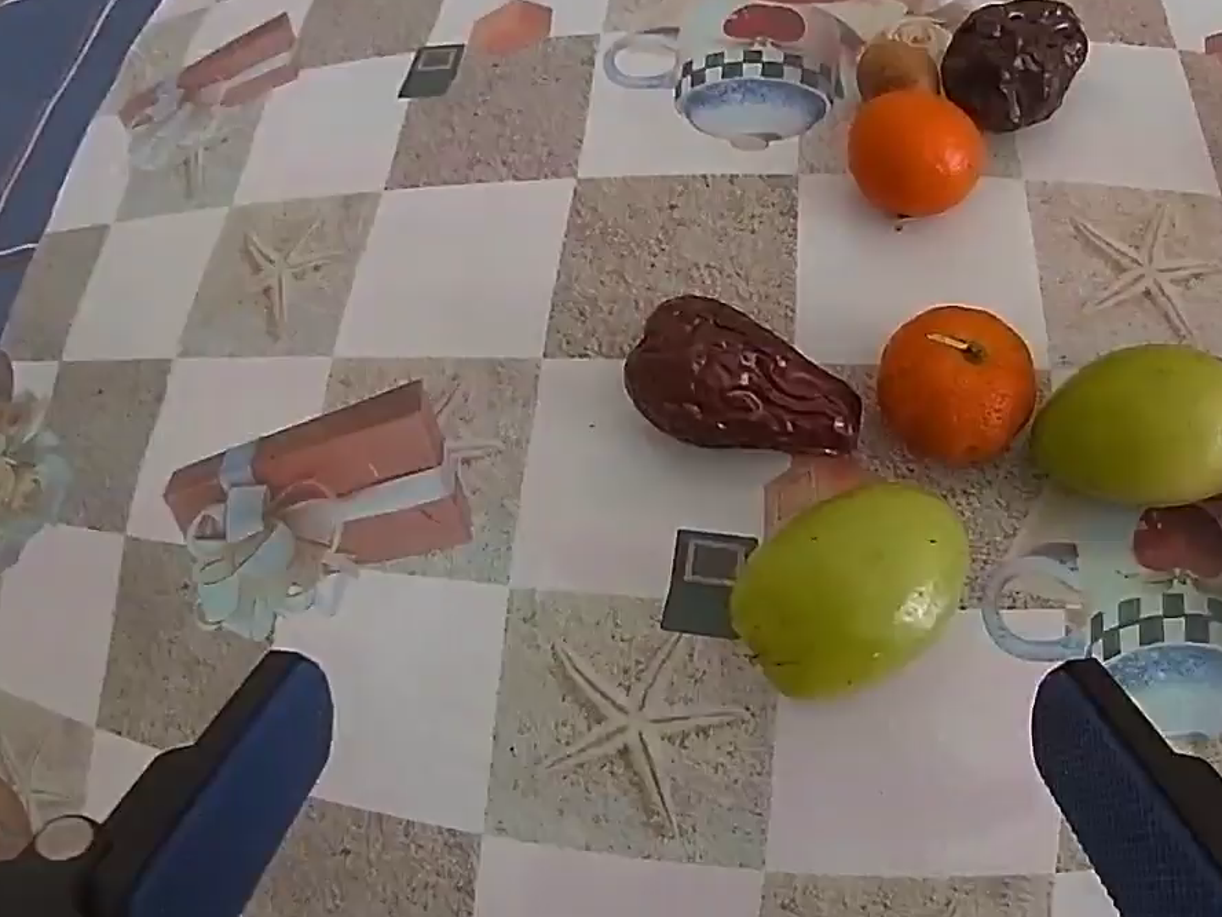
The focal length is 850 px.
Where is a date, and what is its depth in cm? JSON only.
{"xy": [739, 394], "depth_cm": 18.1}
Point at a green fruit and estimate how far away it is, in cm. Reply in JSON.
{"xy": [851, 588], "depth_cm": 15.1}
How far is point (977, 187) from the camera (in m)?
0.221
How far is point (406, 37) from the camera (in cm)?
27.9
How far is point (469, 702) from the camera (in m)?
0.187
